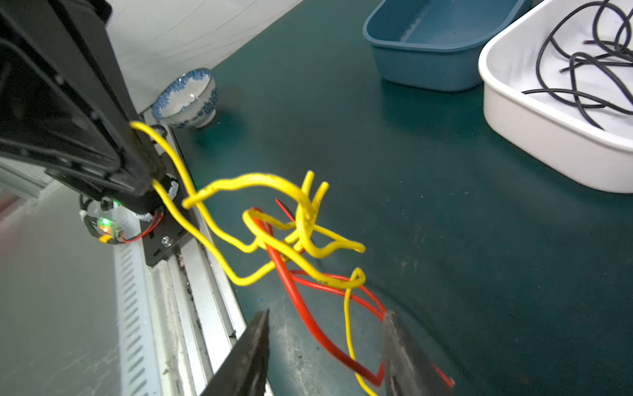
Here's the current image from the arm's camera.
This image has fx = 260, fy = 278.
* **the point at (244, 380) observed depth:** 6.9 cm
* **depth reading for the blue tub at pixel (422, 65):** 27.3 cm
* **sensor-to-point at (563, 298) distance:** 17.3 cm
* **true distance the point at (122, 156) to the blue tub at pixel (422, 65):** 28.5 cm
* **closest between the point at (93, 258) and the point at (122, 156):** the point at (122, 156)
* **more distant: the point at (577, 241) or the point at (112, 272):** the point at (112, 272)
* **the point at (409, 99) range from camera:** 31.4 cm
